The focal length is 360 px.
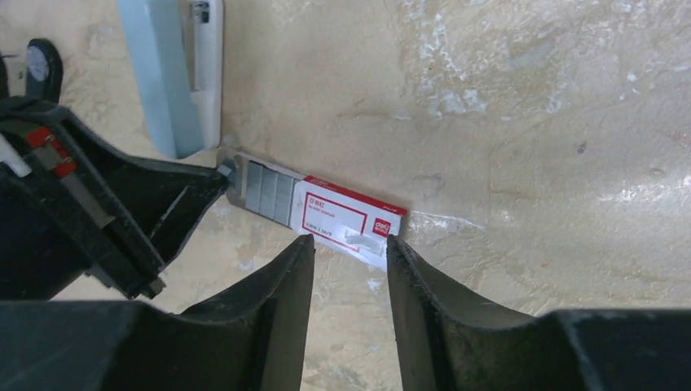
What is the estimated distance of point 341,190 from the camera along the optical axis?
0.716 feet

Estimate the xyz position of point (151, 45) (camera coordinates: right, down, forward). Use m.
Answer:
(-0.109, -0.085, 0.191)

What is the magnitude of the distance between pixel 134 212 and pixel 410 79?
0.16 meters

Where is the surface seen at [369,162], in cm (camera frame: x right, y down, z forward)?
(1.0, -2.3, 21.1)

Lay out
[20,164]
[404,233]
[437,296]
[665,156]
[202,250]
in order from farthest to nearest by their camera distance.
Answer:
[202,250] > [404,233] > [665,156] > [20,164] > [437,296]

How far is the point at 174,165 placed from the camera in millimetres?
208

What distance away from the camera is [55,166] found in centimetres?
13.7

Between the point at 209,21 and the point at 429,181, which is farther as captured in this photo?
the point at 209,21

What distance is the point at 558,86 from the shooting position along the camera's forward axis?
0.16 metres

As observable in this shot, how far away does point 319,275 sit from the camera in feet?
0.84

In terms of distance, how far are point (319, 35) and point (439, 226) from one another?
0.13m

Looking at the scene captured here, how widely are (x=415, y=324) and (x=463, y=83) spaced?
13.6 cm

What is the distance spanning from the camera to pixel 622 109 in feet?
0.50

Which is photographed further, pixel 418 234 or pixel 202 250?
pixel 202 250

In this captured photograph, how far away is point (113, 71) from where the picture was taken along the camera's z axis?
0.28 m

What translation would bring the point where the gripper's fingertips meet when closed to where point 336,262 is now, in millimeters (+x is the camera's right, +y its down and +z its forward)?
(-9, 17, 98)

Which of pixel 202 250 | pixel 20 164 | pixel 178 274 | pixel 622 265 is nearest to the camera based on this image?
pixel 20 164

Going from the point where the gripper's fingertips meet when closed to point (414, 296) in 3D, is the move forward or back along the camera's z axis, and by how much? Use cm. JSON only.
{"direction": "back", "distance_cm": 6.5}

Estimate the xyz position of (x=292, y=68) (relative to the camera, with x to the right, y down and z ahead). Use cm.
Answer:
(-3.6, -7.9, 21.3)

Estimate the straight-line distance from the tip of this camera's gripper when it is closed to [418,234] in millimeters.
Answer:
77

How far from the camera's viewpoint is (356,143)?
0.692ft

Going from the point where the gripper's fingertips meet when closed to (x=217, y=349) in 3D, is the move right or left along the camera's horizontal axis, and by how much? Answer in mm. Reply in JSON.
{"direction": "left", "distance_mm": 16}

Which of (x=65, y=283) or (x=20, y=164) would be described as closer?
(x=20, y=164)

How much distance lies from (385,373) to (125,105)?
296 millimetres

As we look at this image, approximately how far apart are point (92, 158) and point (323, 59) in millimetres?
126

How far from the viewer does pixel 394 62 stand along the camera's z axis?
0.613 ft

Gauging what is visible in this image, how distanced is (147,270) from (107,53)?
0.666 feet
